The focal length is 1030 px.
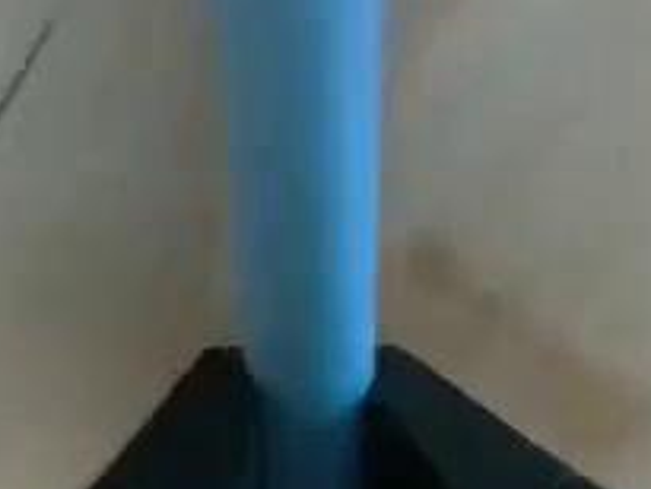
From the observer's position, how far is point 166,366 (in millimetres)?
103

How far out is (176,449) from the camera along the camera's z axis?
0.080m

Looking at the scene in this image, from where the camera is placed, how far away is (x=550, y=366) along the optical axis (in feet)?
0.349

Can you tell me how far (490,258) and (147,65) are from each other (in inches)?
1.51

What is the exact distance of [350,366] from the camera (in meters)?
0.099

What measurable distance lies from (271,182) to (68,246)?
0.021 meters

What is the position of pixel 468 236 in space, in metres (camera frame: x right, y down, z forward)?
(0.014, -0.001, 0.103)

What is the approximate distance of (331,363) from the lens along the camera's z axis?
0.098 m

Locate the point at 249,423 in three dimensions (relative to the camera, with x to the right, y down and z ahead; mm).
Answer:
(-7, 15, 87)

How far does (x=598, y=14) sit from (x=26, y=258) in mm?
60

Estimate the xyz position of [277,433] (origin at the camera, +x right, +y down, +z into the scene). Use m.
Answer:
(-0.005, 0.018, 0.098)

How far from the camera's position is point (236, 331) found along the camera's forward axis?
4.06 inches

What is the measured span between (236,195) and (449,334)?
0.026m

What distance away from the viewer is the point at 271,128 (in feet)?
0.315

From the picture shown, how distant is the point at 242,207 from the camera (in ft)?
0.324

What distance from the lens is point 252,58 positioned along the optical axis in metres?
0.096

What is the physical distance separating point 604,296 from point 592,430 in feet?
0.045
